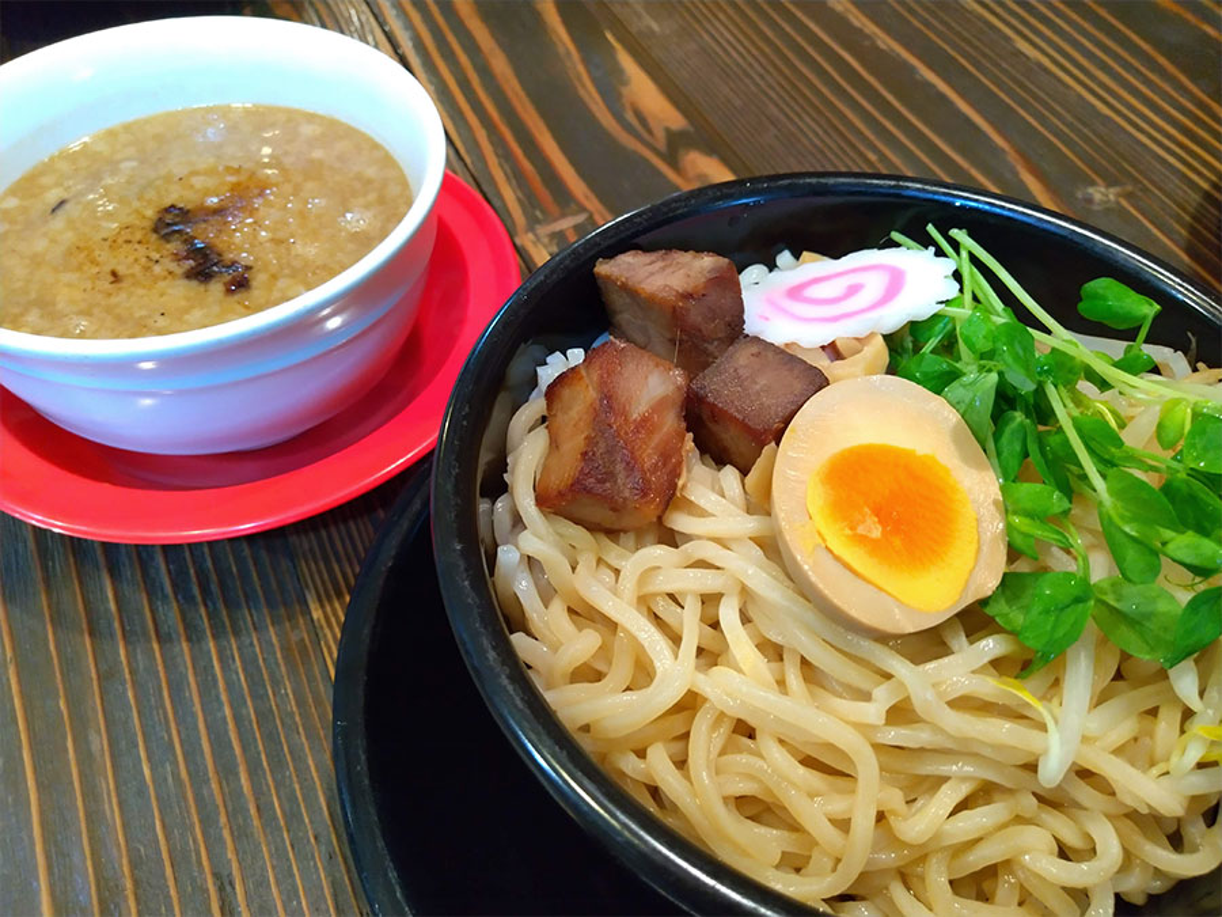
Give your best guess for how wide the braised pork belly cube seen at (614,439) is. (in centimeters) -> 2.9 centimetres.
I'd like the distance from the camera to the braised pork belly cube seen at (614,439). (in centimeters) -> 24.2 centimetres.
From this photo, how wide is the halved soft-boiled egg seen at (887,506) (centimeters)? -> 4.5 centimetres.
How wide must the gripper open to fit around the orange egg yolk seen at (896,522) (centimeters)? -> 2.8 centimetres.
